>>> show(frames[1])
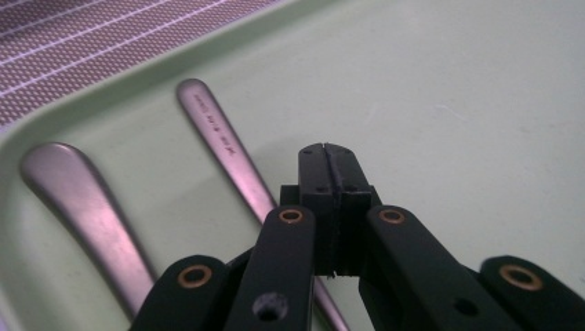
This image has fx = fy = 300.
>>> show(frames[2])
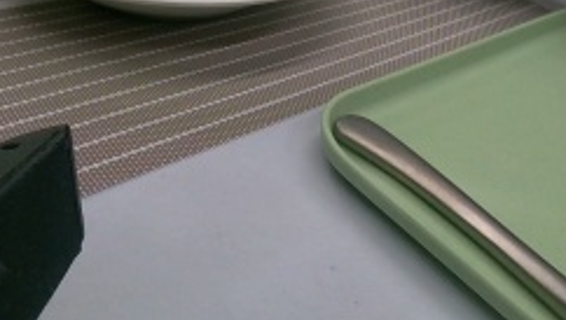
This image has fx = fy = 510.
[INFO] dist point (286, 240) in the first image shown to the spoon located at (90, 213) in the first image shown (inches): 2.7
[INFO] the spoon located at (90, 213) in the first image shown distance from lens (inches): 3.7
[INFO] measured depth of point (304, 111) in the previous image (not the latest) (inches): 5.1
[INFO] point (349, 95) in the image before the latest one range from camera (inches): 5.4
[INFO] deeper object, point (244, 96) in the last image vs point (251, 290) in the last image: point (244, 96) in the last image
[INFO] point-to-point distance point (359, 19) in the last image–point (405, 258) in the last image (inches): 7.1
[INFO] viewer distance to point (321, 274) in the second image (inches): 6.5
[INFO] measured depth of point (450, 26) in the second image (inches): 12.5
